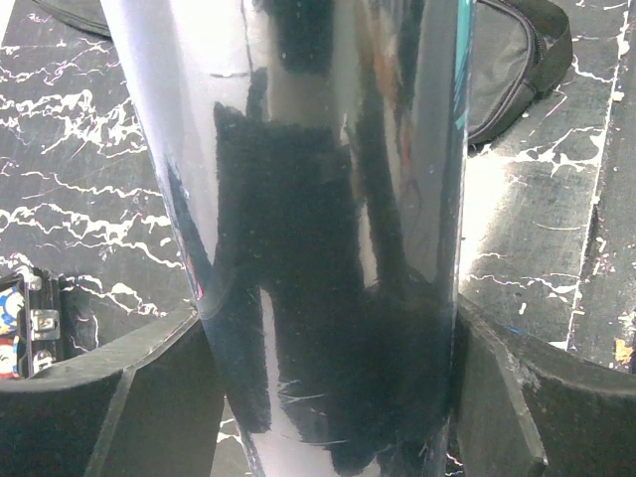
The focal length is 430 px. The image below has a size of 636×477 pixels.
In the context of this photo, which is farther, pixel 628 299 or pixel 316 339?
pixel 628 299

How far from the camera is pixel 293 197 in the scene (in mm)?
74

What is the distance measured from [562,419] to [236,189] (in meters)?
0.06

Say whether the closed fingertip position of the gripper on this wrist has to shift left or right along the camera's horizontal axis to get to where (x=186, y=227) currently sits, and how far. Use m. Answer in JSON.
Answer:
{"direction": "left", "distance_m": 0.032}

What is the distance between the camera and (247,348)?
9.1cm

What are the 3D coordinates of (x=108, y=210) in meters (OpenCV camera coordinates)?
(-0.205, -0.028, 0.434)

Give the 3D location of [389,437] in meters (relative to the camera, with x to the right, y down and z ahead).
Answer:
(0.018, 0.049, 0.105)

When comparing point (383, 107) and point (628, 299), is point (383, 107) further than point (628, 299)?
No

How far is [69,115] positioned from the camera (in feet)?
1.61

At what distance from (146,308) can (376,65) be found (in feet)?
1.22

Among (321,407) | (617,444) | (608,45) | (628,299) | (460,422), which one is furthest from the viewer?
(608,45)

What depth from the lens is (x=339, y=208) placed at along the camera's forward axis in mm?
75

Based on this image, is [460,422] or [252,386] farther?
[460,422]

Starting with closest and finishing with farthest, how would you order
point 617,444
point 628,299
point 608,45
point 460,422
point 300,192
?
point 617,444 → point 300,192 → point 460,422 → point 628,299 → point 608,45

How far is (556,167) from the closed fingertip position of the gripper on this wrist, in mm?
189

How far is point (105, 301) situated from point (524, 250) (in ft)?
1.20

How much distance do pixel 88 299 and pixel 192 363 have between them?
37.1 centimetres

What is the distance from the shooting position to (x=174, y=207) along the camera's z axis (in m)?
0.09

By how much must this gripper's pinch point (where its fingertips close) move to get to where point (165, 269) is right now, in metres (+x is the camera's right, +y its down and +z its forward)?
(-0.141, 0.009, 0.238)

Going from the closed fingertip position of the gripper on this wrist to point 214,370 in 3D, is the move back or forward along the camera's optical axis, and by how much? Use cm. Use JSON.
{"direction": "back", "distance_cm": 2.9}

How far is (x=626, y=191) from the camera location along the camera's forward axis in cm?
24.3

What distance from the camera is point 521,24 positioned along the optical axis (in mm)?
263

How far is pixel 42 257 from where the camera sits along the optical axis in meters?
0.47

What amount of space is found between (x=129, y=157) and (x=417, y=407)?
40.8 centimetres

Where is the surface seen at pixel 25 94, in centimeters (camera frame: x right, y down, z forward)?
(-35.2, -17.3, 53.7)

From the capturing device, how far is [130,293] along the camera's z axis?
401 millimetres

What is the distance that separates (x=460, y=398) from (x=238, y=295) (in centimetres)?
7.3
